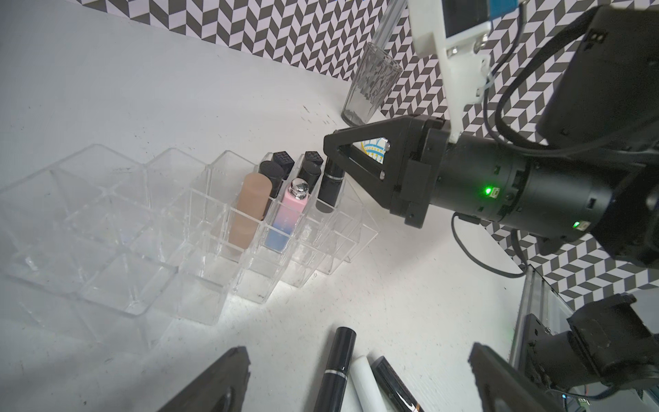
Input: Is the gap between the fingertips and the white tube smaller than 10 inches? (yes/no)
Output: yes
